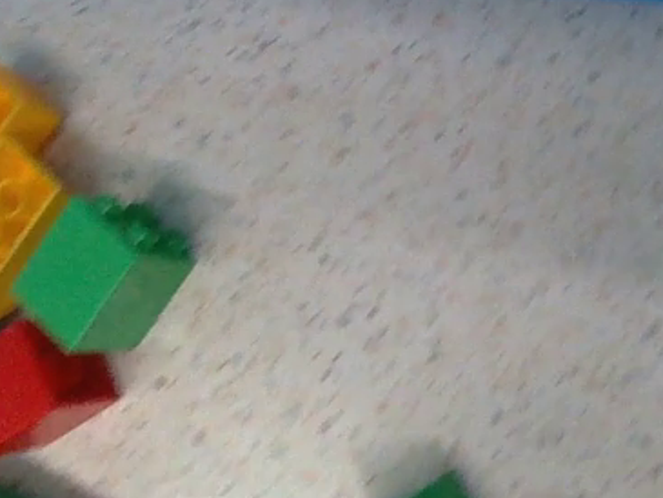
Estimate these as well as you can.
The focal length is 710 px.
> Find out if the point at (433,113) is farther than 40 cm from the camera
no
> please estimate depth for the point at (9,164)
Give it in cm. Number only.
26.0
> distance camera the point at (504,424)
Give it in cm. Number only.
20.6
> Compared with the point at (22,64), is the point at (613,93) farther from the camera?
no
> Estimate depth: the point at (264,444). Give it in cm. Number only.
23.4
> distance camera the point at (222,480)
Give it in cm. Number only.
23.9
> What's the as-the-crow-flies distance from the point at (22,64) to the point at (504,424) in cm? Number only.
22.2
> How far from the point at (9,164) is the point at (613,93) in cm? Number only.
20.1
